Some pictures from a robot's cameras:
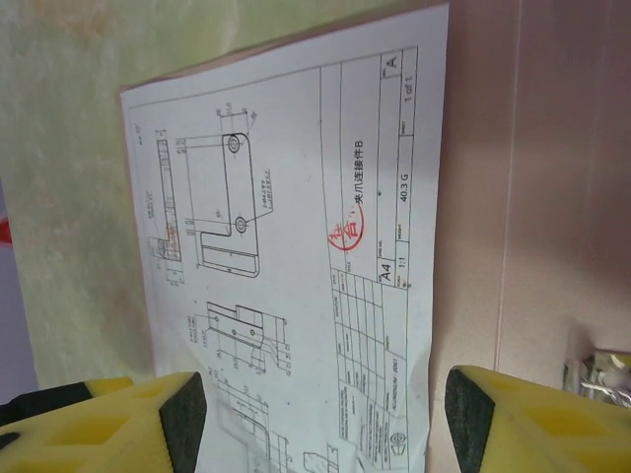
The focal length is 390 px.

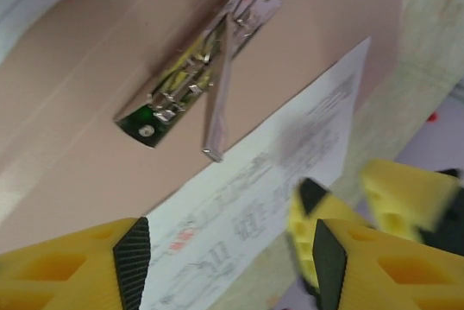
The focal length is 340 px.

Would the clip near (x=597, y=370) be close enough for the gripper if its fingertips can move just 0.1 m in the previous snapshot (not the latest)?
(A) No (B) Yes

(B)

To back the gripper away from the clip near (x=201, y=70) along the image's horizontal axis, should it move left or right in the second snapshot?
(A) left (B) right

(B)

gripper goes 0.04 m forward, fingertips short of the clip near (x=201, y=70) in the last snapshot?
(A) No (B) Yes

(B)

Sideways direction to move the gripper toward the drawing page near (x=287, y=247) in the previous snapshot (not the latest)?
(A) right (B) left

(B)

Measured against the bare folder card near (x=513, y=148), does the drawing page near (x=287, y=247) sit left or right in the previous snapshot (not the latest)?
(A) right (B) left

(B)

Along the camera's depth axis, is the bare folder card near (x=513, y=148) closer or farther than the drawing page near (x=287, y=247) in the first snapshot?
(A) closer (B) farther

(A)

